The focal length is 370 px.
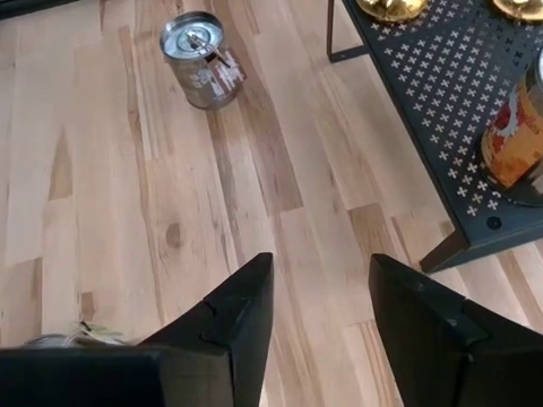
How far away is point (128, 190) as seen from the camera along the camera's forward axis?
0.462m

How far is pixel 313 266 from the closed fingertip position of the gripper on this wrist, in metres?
0.294

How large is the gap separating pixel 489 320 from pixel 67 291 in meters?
0.454

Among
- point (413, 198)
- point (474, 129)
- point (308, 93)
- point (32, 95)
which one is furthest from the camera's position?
point (32, 95)

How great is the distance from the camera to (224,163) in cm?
46.0

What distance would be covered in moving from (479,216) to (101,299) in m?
0.384

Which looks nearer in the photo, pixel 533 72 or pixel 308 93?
pixel 533 72

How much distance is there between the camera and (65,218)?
0.458m

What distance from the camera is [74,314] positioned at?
411 mm

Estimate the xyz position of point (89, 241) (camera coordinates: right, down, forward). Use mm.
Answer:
(-212, 45, 442)

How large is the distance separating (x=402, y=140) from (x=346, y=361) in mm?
261

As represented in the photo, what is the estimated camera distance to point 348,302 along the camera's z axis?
377 mm

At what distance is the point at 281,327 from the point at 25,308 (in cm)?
28.6

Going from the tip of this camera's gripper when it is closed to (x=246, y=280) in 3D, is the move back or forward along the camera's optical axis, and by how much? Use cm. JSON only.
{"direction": "back", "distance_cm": 2.4}

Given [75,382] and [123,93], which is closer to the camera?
[75,382]

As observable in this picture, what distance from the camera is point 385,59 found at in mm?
319

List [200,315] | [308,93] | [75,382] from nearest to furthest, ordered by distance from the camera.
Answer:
1. [75,382]
2. [200,315]
3. [308,93]

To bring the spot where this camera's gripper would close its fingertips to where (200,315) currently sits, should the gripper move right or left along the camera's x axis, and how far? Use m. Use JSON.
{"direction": "left", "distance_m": 0.030}

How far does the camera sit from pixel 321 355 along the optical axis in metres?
0.362

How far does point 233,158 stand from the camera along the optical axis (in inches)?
18.11

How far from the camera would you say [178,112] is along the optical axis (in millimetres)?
499

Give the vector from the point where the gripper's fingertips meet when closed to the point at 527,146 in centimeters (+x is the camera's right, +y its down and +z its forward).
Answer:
(13.9, -5.4, 10.5)

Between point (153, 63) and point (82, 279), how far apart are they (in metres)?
0.313

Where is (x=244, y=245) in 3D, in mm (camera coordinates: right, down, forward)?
(-29, 48, 416)

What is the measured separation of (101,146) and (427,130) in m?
0.404

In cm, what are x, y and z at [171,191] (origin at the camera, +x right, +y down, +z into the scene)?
(-12.1, -1.4, 45.4)
